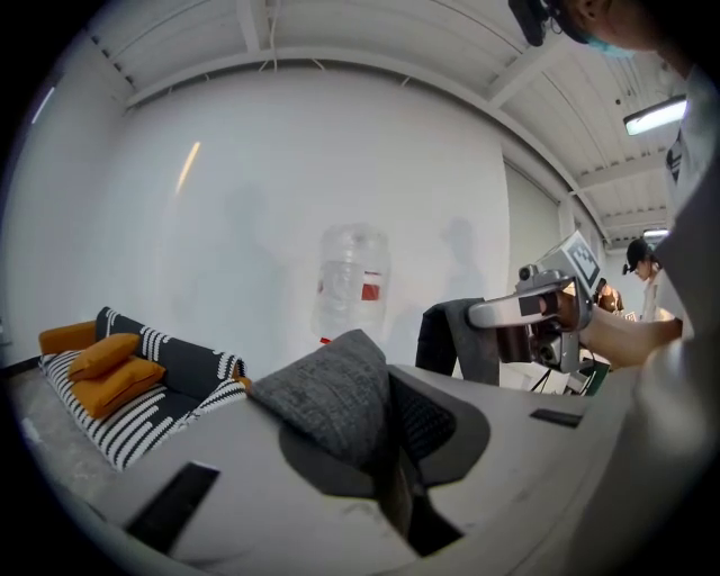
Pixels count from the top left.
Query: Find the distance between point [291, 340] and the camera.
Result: 78.4 cm
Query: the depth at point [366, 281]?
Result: 55.9 cm
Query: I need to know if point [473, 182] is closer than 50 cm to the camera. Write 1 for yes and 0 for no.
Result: 0
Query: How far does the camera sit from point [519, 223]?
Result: 120.3 cm
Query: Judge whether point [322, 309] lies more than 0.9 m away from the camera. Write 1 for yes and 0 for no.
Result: 0
